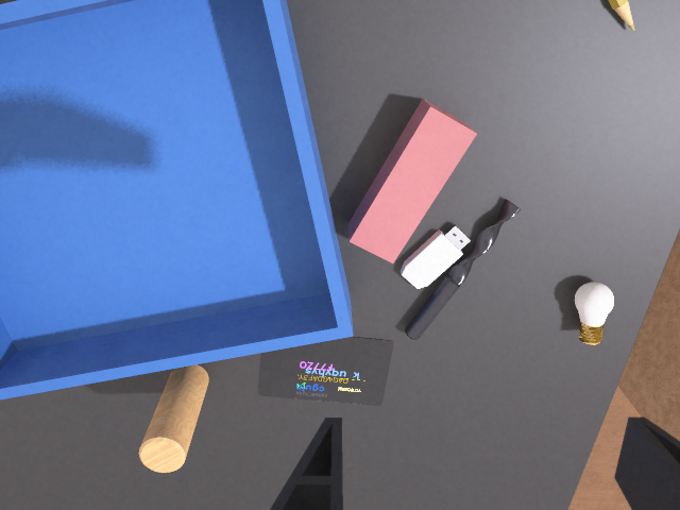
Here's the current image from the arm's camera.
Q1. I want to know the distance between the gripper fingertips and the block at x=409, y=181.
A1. 19.0 cm

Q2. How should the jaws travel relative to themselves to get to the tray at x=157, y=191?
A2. 13.8 cm to the left; 0.4 cm up; 21.0 cm forward

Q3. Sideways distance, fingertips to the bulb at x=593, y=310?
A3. 12.1 cm to the right

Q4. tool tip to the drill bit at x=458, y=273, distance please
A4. 22.0 cm

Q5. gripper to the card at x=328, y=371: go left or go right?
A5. left

